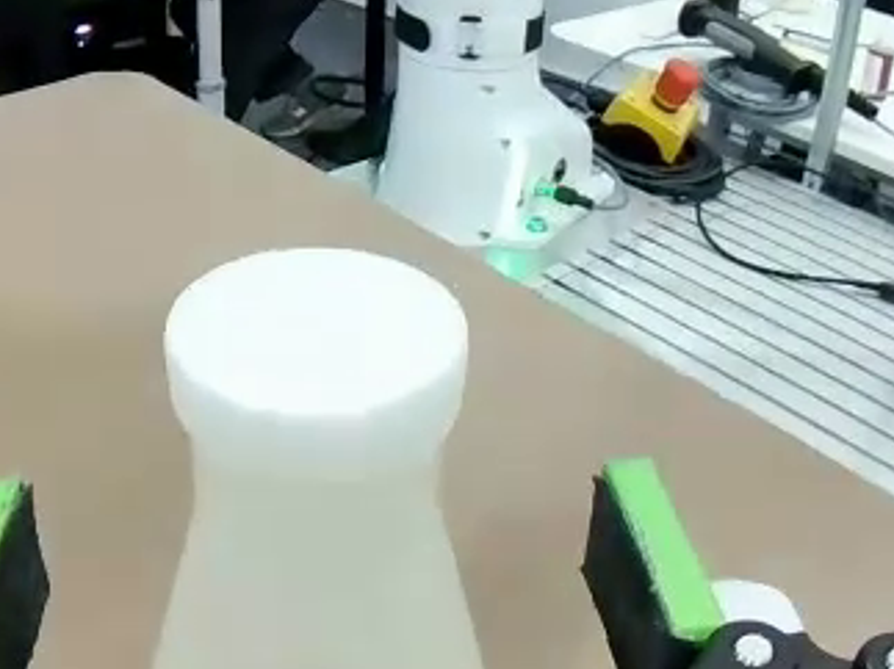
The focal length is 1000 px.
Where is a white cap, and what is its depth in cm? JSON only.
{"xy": [316, 363], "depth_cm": 15.7}
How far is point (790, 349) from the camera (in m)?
0.68
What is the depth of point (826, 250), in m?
0.80
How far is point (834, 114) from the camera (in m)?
0.88
